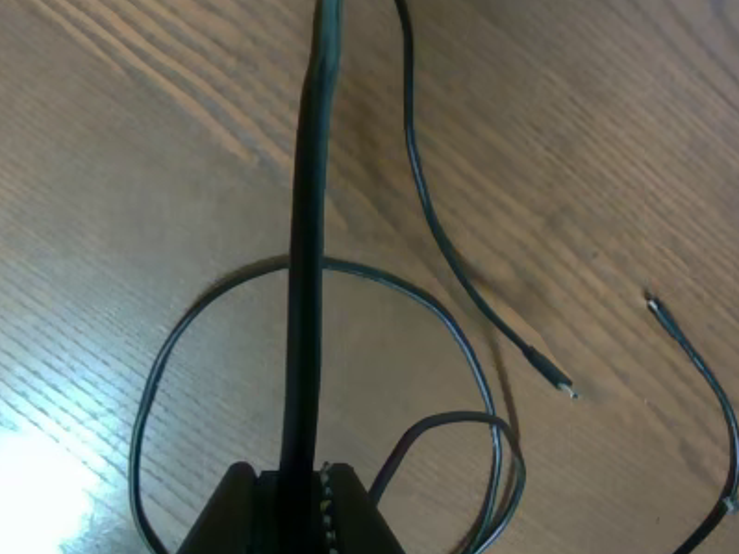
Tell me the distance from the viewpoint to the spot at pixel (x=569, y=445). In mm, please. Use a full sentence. The camera is separated from the spot at pixel (x=569, y=445) by 364 millimeters.
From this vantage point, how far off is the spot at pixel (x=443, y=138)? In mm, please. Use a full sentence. In this image, the depth of the spot at pixel (x=443, y=138) is roughly 338 millimeters.
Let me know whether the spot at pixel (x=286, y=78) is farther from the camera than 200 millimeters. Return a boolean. True
